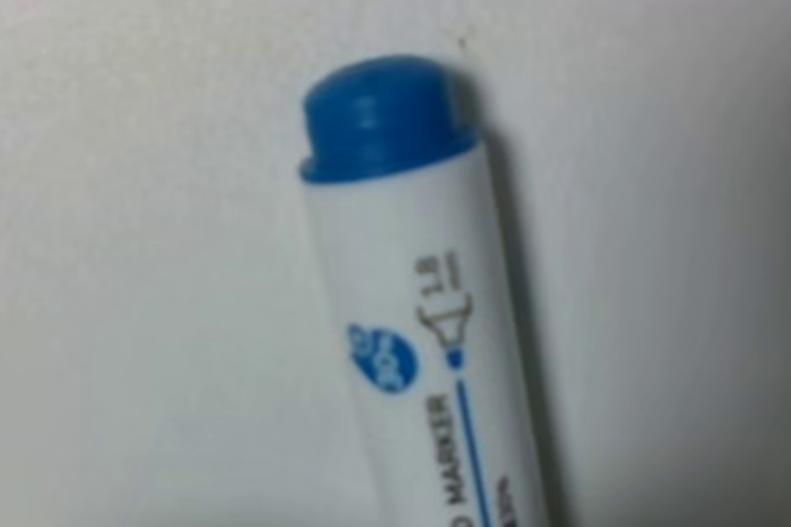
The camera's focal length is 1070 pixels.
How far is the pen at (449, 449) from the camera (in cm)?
9.9
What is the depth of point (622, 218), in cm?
10.0
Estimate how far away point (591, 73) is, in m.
0.095
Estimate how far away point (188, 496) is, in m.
0.111
